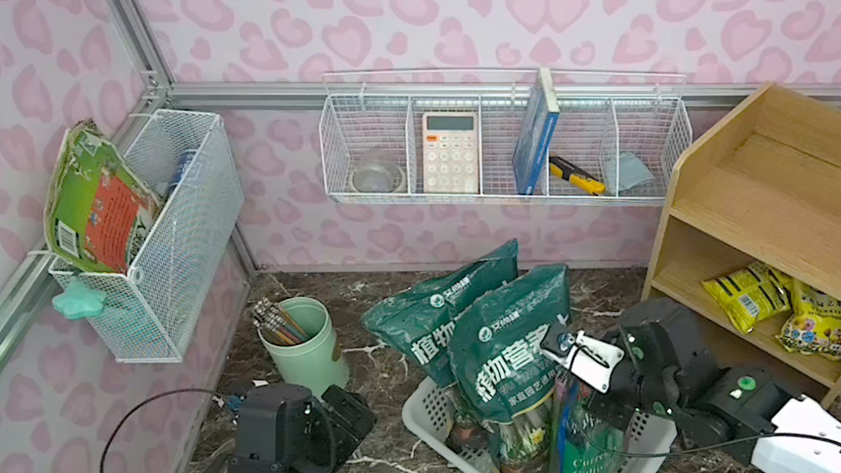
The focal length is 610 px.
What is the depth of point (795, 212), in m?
0.852
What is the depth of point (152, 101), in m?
0.922
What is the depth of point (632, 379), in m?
0.642
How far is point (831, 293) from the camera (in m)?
0.761
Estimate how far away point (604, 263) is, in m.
1.247
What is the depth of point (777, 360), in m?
0.887
